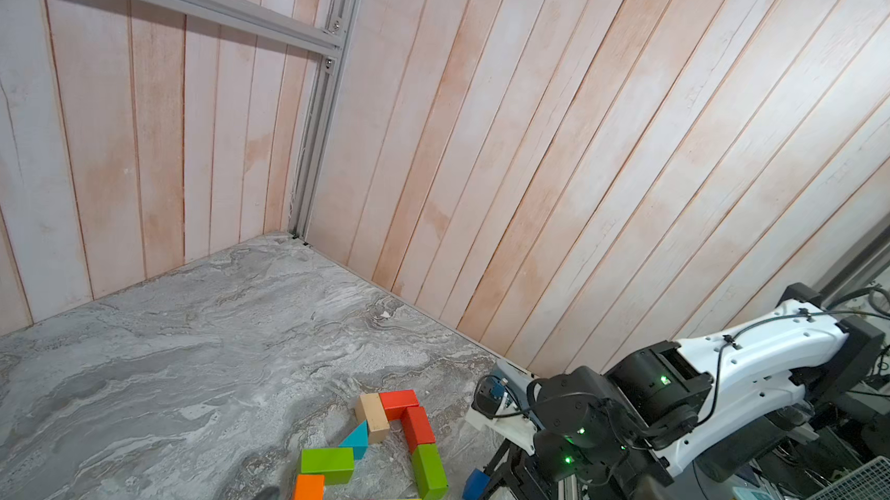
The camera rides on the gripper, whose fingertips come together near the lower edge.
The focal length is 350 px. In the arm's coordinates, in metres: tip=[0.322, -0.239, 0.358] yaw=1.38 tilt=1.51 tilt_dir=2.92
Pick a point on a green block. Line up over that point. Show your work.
Green block: pixel (431, 479)
Where the gripper would land: below the picture
Error right in the picture ≈ 0.090 m
Error up in the picture ≈ 0.222 m
Picture right, in the arm's axes = (cos(yaw), sin(yaw)) = (cos(1.38), sin(1.38)) = (0.190, 0.982)
Picture up, in the arm's axes = (-sin(yaw), cos(yaw)) = (-0.982, 0.190)
Move = error right * picture right + error up * picture up = 0.090 * (0.190, 0.982) + 0.222 * (-0.982, 0.190) = (-0.201, 0.131) m
Goal = tip + move = (0.322, -0.239) + (-0.201, 0.131) = (0.121, -0.108) m
Distance to move = sqrt((-0.201)^2 + 0.131^2) = 0.240 m
Lined up to begin with (within 0.02 m)? 0.240 >= 0.02, so no
